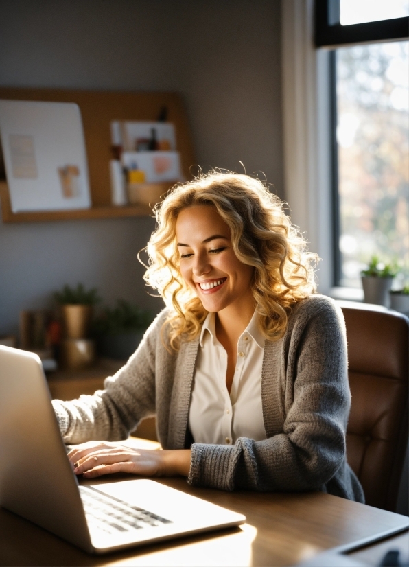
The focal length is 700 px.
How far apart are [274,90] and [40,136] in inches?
41.8

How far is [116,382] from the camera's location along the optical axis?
186cm

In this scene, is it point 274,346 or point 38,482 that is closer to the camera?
point 38,482

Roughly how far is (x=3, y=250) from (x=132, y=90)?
3.24ft

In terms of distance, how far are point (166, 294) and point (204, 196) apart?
34 centimetres

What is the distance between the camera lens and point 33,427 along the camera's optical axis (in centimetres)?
109

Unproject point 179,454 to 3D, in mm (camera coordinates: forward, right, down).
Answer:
(1470, -53, 360)

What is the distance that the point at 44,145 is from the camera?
9.86 feet

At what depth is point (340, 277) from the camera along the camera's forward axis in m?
3.18

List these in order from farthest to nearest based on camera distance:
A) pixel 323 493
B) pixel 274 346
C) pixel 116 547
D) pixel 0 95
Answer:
1. pixel 0 95
2. pixel 274 346
3. pixel 323 493
4. pixel 116 547

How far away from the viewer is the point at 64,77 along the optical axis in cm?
313

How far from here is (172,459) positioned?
1467 millimetres

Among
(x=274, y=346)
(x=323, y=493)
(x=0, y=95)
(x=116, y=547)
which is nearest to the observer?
(x=116, y=547)

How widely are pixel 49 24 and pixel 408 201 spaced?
5.69ft

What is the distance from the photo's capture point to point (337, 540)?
110 centimetres

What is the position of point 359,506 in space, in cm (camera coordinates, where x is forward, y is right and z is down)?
(127, 28, 41)

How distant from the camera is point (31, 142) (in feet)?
9.75

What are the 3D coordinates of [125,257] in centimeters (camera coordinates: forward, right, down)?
(339, -38, -12)

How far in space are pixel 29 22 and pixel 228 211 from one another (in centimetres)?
182

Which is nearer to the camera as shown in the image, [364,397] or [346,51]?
[364,397]

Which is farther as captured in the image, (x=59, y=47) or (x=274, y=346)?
(x=59, y=47)

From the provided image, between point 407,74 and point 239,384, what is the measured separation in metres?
1.71

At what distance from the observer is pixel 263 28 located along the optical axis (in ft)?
10.4
